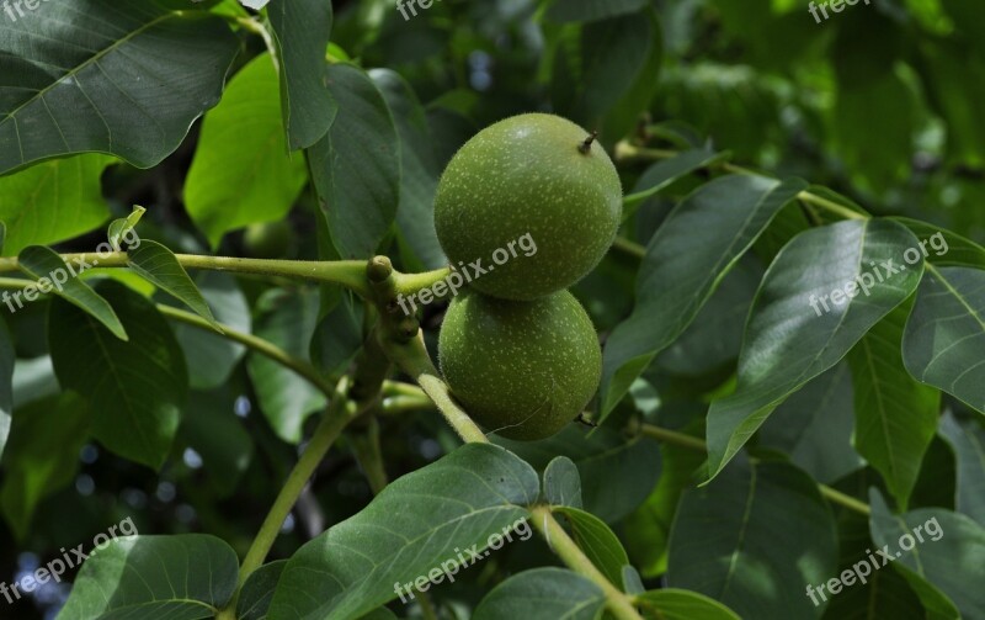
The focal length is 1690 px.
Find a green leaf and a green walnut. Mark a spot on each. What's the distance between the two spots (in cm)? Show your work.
Green leaf: at (804, 323), depth ≈ 42.6 cm
Green walnut: at (528, 207), depth ≈ 40.9 cm
Difference across the image ≈ 7.5 cm
Depth difference = 42.6 - 40.9 = 1.7 cm
Distance = √(difference across the image² + depth difference²) = √(7.5² + 1.7²) = 7.7 cm
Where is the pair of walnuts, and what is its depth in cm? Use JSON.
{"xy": [526, 293], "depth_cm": 42.2}
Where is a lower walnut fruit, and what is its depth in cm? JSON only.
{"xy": [520, 361], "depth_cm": 42.4}
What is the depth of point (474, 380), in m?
0.43
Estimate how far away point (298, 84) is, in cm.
42.8
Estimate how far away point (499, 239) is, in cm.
41.1
